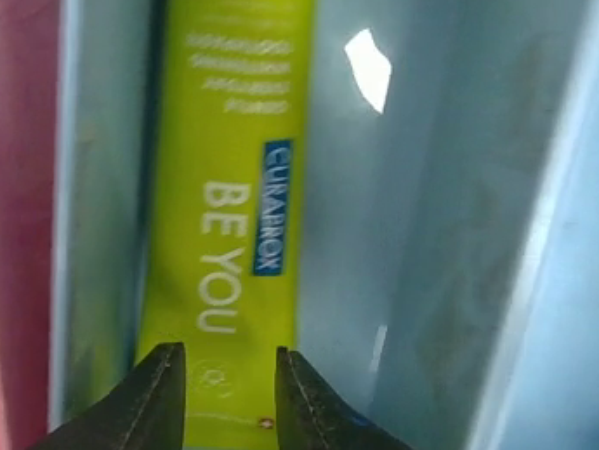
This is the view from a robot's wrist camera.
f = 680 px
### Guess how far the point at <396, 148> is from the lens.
About 0.173 m.

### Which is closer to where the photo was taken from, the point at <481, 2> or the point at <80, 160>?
The closer one is the point at <80, 160>.

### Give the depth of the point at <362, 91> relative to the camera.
It's roughly 0.168 m from the lens.

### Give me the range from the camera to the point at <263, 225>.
I'd say 0.145 m.

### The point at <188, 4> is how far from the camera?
About 0.131 m from the camera.

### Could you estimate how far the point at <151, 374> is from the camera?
Roughly 0.119 m.

